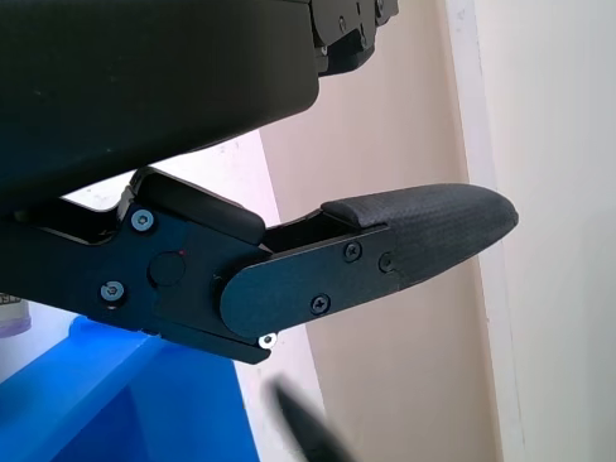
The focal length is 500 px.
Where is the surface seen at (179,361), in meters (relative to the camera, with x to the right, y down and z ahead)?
(-0.074, 0.076, 0.284)

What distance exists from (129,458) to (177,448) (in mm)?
29

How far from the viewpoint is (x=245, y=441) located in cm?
29.4

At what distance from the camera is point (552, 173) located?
587mm

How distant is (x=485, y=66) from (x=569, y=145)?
133 millimetres

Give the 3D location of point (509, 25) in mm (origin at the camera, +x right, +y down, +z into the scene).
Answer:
(218, -223, 541)

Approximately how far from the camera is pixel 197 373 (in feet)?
0.932

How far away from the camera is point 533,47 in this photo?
0.544m

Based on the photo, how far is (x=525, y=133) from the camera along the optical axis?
1.892 ft

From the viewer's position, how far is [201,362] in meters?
0.282

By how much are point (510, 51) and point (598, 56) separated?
89 millimetres

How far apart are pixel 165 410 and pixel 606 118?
21.30 inches

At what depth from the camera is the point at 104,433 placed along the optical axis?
0.278 meters

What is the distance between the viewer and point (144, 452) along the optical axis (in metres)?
0.310

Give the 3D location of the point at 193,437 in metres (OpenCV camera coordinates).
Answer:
(-0.070, 0.126, 0.300)

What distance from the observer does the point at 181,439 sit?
0.303 metres
